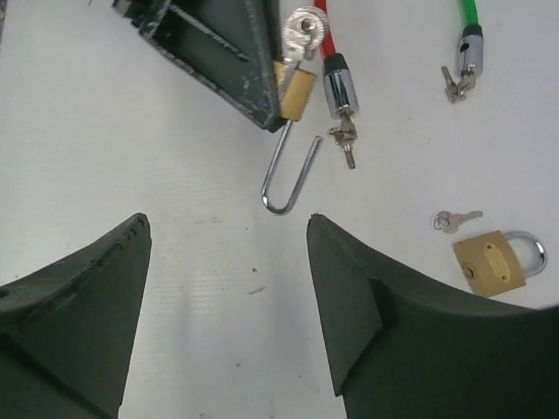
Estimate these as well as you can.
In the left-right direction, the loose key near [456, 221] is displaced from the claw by 198 mm to the right.
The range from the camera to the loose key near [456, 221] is 349 mm.
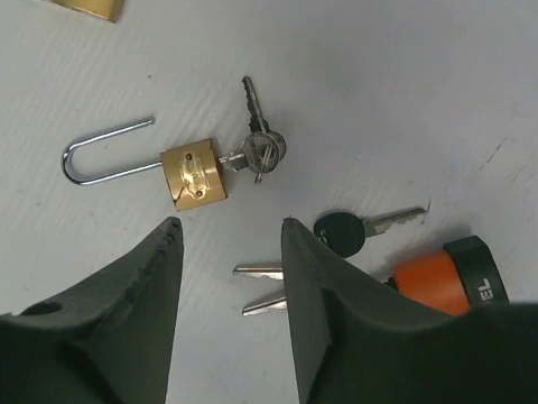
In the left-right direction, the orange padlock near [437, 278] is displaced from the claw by 91 mm to the right.
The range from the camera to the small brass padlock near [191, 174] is 206 mm.
